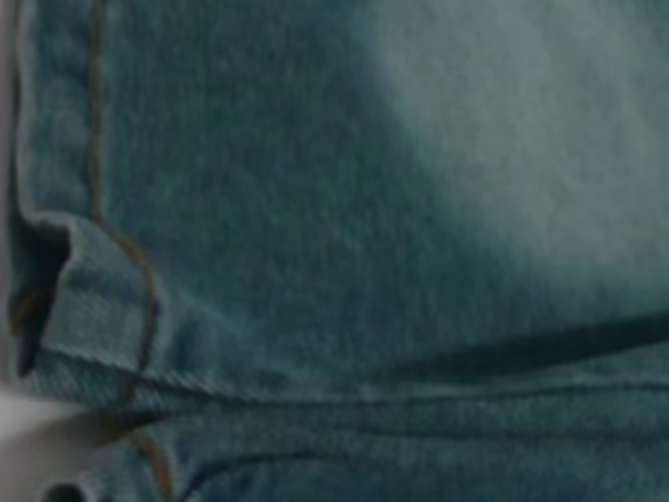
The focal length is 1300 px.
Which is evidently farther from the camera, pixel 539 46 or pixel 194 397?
pixel 539 46

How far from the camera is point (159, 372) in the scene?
196mm

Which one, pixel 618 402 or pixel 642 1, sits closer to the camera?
pixel 618 402

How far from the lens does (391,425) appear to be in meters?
0.21

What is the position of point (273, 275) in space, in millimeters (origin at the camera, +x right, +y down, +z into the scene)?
(-11, 4, 230)

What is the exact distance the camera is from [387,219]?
0.25 metres

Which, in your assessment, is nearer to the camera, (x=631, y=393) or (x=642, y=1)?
(x=631, y=393)

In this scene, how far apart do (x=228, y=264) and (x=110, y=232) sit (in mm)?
28

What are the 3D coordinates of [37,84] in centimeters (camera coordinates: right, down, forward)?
(-4.6, -2.6, 20.5)

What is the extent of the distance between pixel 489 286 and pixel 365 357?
4.2 centimetres

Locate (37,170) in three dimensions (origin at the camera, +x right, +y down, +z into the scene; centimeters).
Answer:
(-4.4, -1.2, 20.0)

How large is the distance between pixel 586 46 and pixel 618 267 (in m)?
0.06

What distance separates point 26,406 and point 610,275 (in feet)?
0.50

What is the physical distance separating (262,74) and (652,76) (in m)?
0.14

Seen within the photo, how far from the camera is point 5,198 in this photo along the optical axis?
0.657 ft

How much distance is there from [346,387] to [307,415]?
0.53 inches

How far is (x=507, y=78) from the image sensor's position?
29.5 centimetres

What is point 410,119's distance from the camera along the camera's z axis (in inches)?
10.52

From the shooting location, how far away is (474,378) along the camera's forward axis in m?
0.26

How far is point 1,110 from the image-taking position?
204mm

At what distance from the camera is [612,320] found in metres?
0.29
